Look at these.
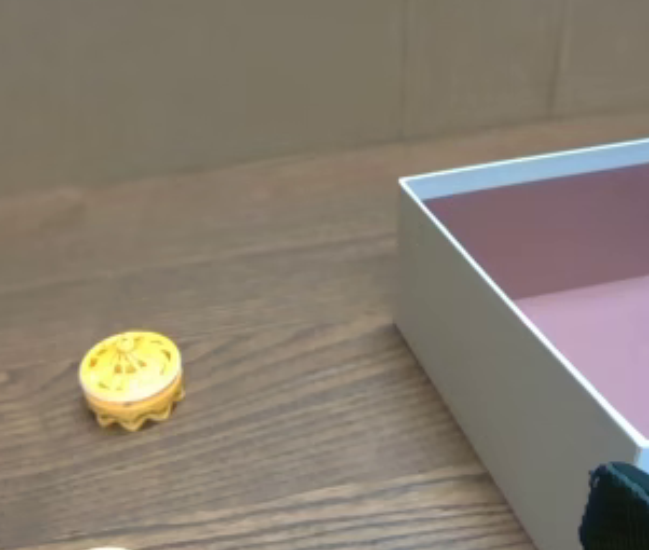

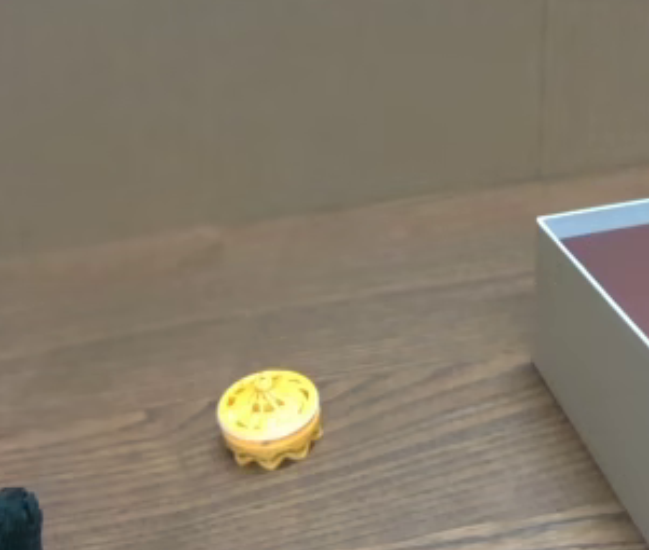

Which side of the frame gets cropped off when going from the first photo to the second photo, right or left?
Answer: right
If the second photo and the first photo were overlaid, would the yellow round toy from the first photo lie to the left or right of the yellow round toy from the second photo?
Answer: left
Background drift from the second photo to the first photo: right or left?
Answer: left
